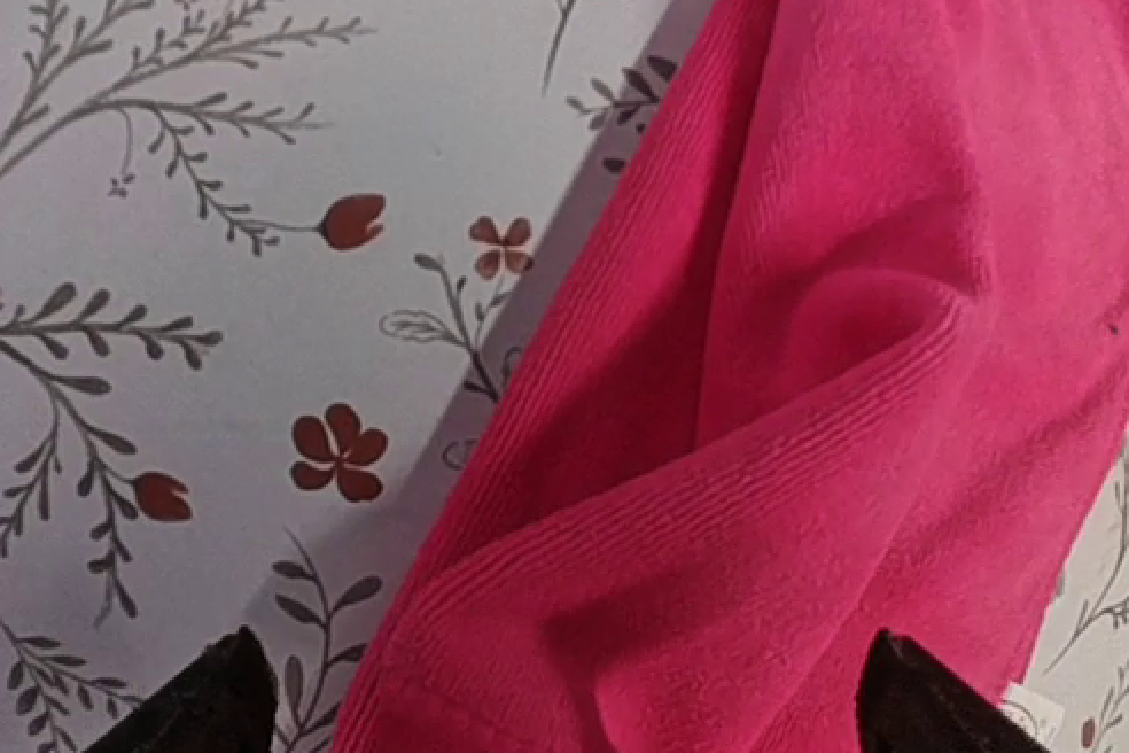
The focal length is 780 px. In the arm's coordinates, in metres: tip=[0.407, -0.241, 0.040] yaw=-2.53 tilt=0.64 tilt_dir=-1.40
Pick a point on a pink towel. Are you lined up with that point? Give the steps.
Pink towel: at (824, 322)
Where the gripper would land, going straight down: (538, 652)
Gap right in the image ≈ 0.051 m
Gap up in the image ≈ 0.051 m
Image right, in the arm's axes = (cos(yaw), sin(yaw)) = (cos(-2.53), sin(-2.53)) = (-0.819, -0.574)
Image up, in the arm's axes = (-sin(yaw), cos(yaw)) = (0.574, -0.819)
Move = gap right × image right + gap up × image up = 0.051 × (-0.819, -0.574) + 0.051 × (0.574, -0.819) = (-0.012, -0.071) m
Target = tip + move = (0.407, -0.241) + (-0.012, -0.071) = (0.395, -0.312) m
Length of the move = √((-0.012)² + (-0.071)²) = 0.072 m
Lined up (within 0.02 m)? 0.072 ≥ 0.02, so no
